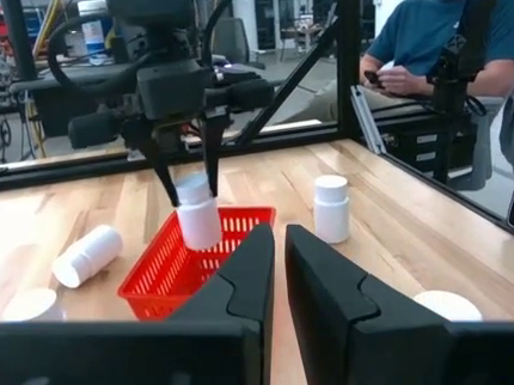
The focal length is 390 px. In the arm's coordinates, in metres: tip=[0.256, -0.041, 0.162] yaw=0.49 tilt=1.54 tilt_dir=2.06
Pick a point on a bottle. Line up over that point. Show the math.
Bottle: at (196, 214)
Where the gripper would land: below the image
Offset right in the image ≈ -0.064 m
Offset up in the image ≈ 0.226 m
Image right, in the arm's axes = (cos(yaw), sin(yaw)) = (cos(0.49), sin(0.49)) = (0.882, 0.471)
Image up, in the arm's axes = (-sin(yaw), cos(yaw)) = (-0.471, 0.882)
Move = offset right × image right + offset up × image up = -0.064 × (0.882, 0.471) + 0.226 × (-0.471, 0.882) = (-0.163, 0.169) m
Target = tip + move = (0.256, -0.041) + (-0.163, 0.169) = (0.093, 0.128) m
Length of the move = √((-0.163)² + 0.169²) = 0.235 m
Lined up before the move (within 0.02 m)? 0.235 ≥ 0.02, so no
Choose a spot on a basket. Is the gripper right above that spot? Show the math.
Basket: at (187, 262)
Where the gripper would land: below the image
Offset right in the image ≈ -0.087 m
Offset up in the image ≈ 0.256 m
Image right, in the arm's axes = (cos(yaw), sin(yaw)) = (cos(0.49), sin(0.49)) = (0.882, 0.471)
Image up, in the arm's axes = (-sin(yaw), cos(yaw)) = (-0.471, 0.882)
Move = offset right × image right + offset up × image up = -0.087 × (0.882, 0.471) + 0.256 × (-0.471, 0.882) = (-0.197, 0.185) m
Target = tip + move = (0.256, -0.041) + (-0.197, 0.185) = (0.059, 0.144) m
Length of the move = √((-0.197)² + 0.185²) = 0.270 m
Lined up (within 0.02 m)? 0.270 ≥ 0.02, so no
